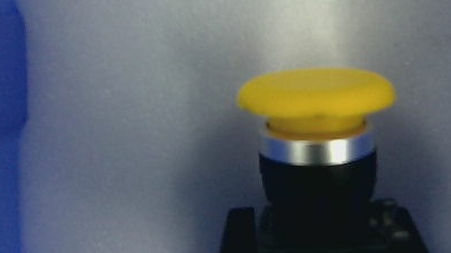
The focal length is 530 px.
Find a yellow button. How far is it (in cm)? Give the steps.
Pixel: (315, 102)
Opposite edges: (237, 103), (391, 103)
Size in pixels = 391 - 237 = 154 px
Real size ≈ 4.1 cm
Depth = focal length * real size / size in pixels = 530 * 4.1 / 154 = 14.1 cm
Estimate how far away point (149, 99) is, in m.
0.157
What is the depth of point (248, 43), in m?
0.155
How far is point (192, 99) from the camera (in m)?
0.157
